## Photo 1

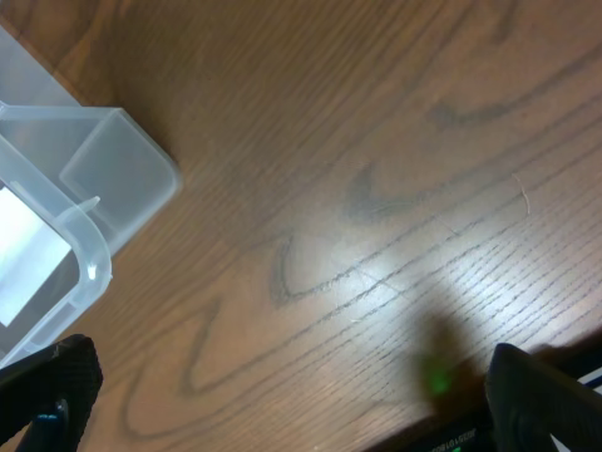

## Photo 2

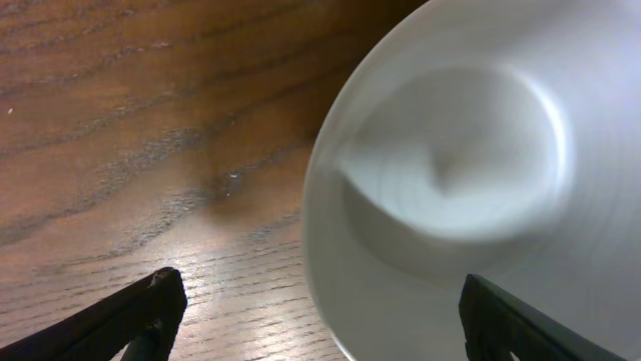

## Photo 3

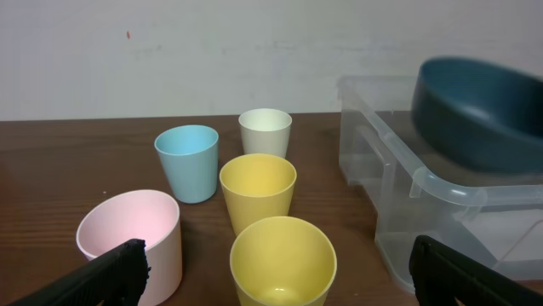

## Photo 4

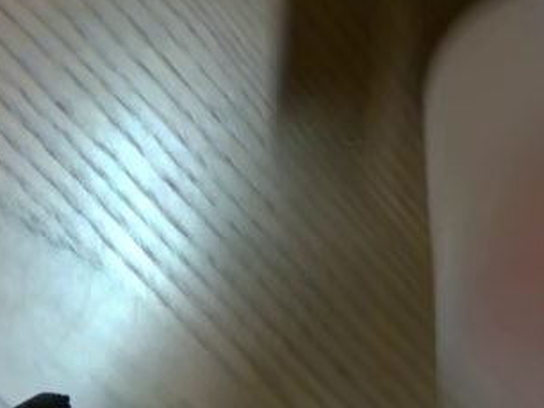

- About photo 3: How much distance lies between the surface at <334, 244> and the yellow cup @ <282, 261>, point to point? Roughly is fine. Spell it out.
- nine centimetres
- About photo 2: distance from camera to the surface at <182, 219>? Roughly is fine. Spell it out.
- twelve centimetres
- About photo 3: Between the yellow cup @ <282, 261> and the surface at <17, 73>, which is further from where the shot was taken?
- the surface at <17, 73>
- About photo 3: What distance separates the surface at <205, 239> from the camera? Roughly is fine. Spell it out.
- thirty-one centimetres
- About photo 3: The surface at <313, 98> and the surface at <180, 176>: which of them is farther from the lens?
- the surface at <313, 98>
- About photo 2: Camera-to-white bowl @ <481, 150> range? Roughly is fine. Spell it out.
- thirteen centimetres
